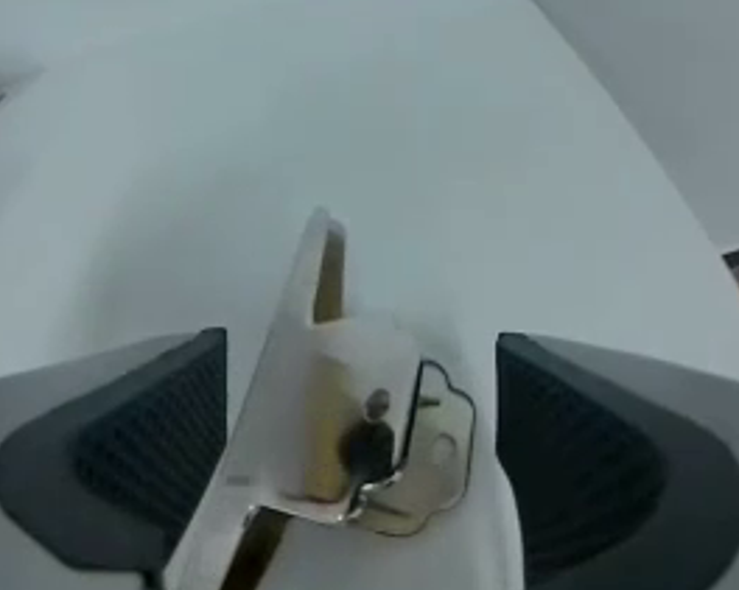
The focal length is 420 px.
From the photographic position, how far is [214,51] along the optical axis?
1.081 ft

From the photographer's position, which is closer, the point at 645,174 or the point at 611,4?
the point at 645,174

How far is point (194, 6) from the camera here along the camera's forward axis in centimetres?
35.5

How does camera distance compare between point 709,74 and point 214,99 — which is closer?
point 214,99

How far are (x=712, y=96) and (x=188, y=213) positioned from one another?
2.180 ft

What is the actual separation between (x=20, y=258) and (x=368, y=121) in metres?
0.258

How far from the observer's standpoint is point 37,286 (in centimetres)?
23.4

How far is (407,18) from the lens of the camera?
11.65 inches

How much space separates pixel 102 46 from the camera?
388 mm

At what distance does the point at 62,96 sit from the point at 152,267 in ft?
0.980

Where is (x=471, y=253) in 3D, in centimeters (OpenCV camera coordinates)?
(4.7, -1.8, 19.3)

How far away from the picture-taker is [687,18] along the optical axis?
1.176 ft

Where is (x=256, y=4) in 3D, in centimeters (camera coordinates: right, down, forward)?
(-12.1, -29.3, 35.6)

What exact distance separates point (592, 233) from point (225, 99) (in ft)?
0.884

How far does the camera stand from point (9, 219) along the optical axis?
271 mm

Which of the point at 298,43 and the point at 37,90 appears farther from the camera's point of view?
the point at 37,90

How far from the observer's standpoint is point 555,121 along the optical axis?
216 mm

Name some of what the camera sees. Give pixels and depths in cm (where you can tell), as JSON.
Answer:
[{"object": "metal bracket", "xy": [295, 401]}, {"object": "tabletop", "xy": [379, 79], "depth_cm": 26.6}]
